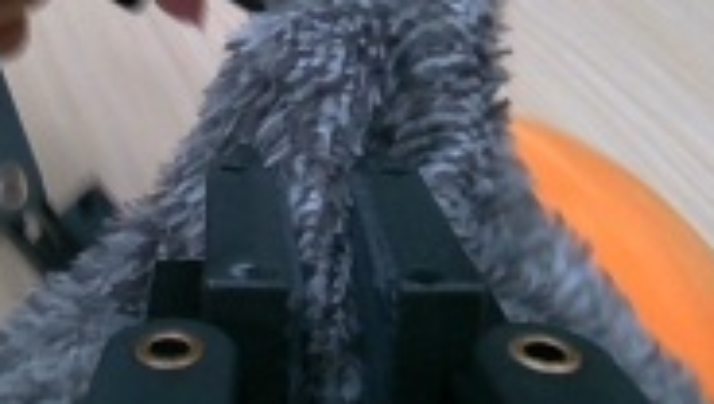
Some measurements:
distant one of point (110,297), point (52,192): point (52,192)
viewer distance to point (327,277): 8.7 cm
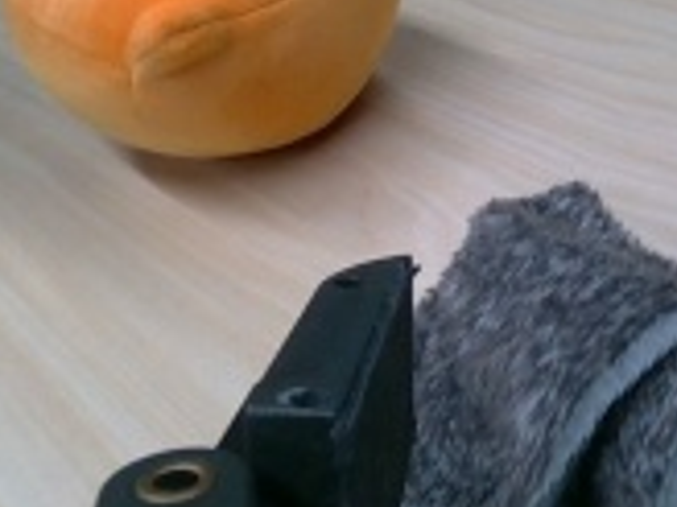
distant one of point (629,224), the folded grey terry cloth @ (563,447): point (629,224)
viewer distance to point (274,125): 31.7 cm
